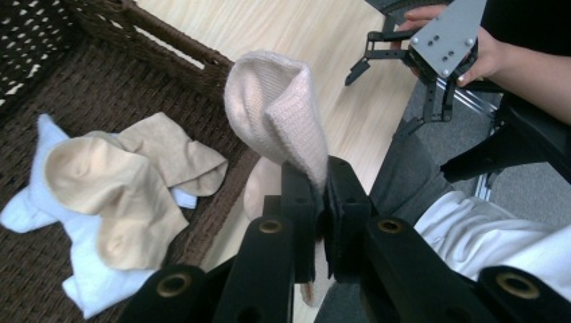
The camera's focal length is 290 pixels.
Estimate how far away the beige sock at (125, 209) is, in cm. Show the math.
True size ~ 14.8 cm
Opposite edges: (71, 138), (162, 258)
Size in the image = sqrt((162 - 71)**2 + (258 - 138)**2) = 151 px
Depth = focal length * true size / size in the image = 290 * 14.8 / 151 = 28.4 cm
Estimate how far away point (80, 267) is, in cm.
29.2
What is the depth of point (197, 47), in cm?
26.2
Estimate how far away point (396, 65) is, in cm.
47.8
